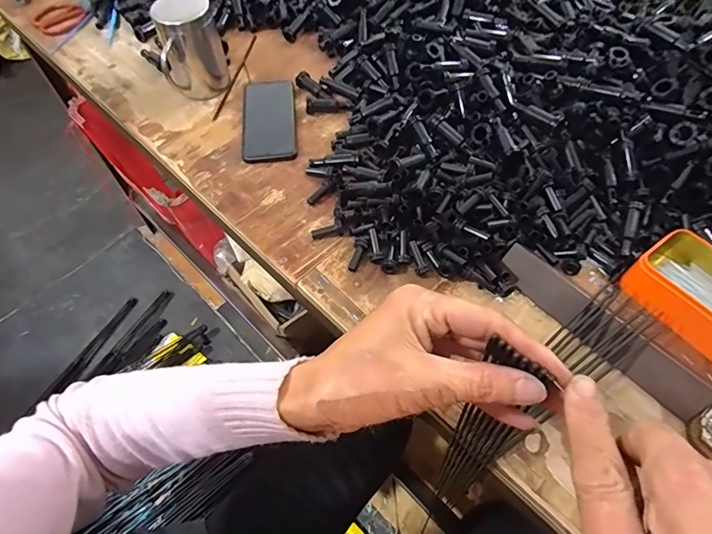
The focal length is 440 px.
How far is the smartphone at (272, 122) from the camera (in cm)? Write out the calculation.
Edges: (270, 81), (270, 162)
True size parallel to the image plane ≈ 11.7 cm
Size in pixels = 162 - 81 = 81 px
Depth = focal length * true size / size in pixels = 440 * 11.7 / 81 = 63.6 cm
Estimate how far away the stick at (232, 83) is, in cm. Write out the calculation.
Edges: (257, 35), (212, 120)
True size parallel to the image plane ≈ 15.3 cm
Size in pixels = sqrt((257 - 212)^2 + (120 - 35)^2) = 96 px
Depth = focal length * true size / size in pixels = 440 * 15.3 / 96 = 70.1 cm
